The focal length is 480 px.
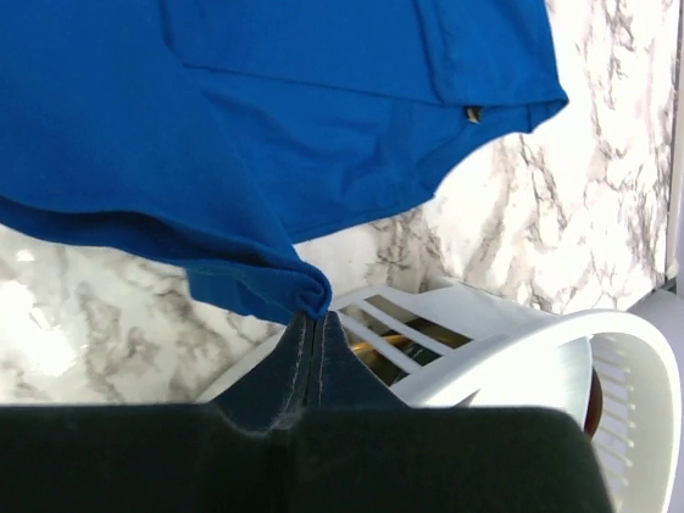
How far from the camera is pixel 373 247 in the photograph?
36.9cm

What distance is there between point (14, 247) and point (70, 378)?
0.085 m

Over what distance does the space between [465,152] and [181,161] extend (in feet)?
0.752

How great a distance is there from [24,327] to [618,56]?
1.732ft

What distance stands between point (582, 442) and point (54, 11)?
0.262m

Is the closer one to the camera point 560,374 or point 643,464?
point 560,374

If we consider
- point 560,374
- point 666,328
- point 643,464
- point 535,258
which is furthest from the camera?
point 666,328

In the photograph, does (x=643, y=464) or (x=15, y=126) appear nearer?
(x=15, y=126)

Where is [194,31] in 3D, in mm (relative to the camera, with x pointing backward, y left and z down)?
(-257, 80, -122)

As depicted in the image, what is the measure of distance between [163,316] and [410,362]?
0.514 ft

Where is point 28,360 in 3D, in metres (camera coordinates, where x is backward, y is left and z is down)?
(-0.267, 0.178, 0.059)

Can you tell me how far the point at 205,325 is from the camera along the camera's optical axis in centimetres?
31.6

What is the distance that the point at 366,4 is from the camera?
11.86 inches

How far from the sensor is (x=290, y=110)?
0.977 feet

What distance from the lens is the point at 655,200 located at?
0.559 m

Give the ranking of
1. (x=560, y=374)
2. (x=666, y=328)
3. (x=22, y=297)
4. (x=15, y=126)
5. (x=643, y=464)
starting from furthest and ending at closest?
(x=666, y=328), (x=643, y=464), (x=560, y=374), (x=22, y=297), (x=15, y=126)

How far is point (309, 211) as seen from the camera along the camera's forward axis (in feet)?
1.058

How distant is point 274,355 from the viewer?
0.106m

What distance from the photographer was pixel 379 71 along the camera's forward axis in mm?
320

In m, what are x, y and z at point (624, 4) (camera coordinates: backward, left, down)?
(-0.432, -0.256, -0.229)

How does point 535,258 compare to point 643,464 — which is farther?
point 535,258

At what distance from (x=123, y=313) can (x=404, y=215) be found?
0.211 metres

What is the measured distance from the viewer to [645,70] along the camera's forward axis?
47.7 cm
